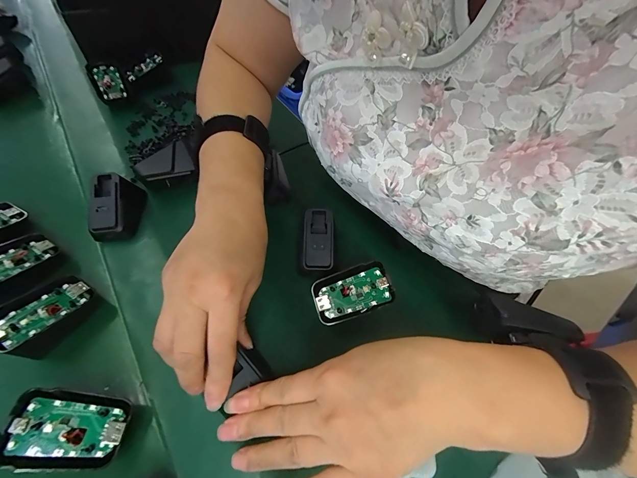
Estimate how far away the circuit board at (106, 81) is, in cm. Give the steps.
Edges: (100, 64), (118, 99)
True size ≈ 5.9 cm
Apparent size = √((118 - 100)² + (99 - 64)²) = 39 px
Focal length ≈ 280 px
Distance = focal length × true size / apparent size = 280 × 5.9 / 39 = 42.4 cm
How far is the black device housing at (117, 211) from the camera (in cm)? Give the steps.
Edges: (114, 172), (114, 241)
True size ≈ 7.2 cm
Apparent size = 241 - 172 = 69 px
Distance = focal length × true size / apparent size = 280 × 7.2 / 69 = 29.2 cm
